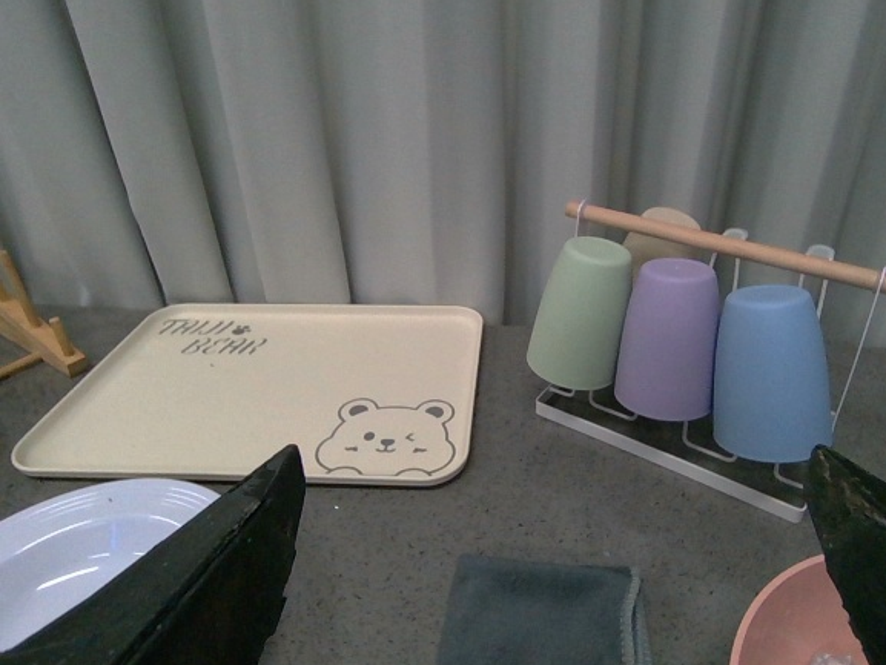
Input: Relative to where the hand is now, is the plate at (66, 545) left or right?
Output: left
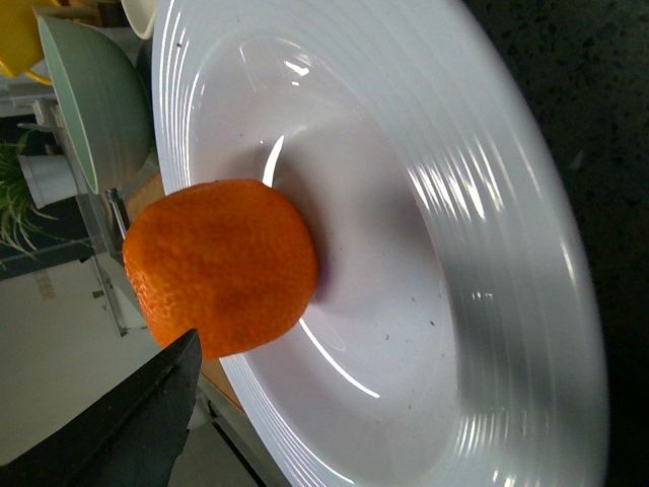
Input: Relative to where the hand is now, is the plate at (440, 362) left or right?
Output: right
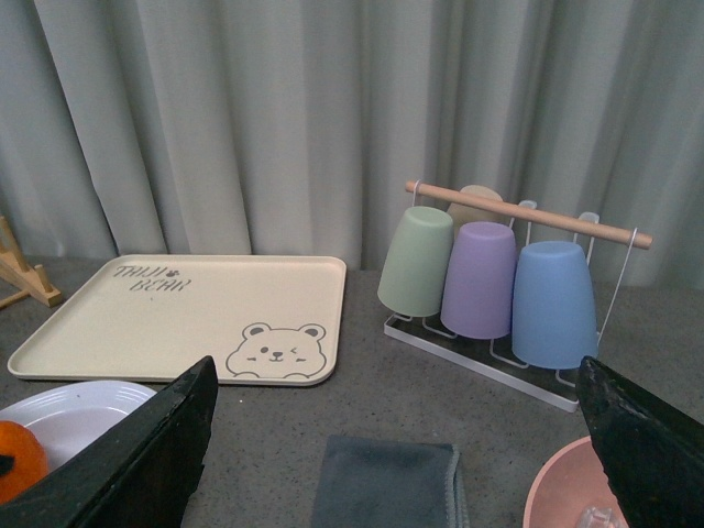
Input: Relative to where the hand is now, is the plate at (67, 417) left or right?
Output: left
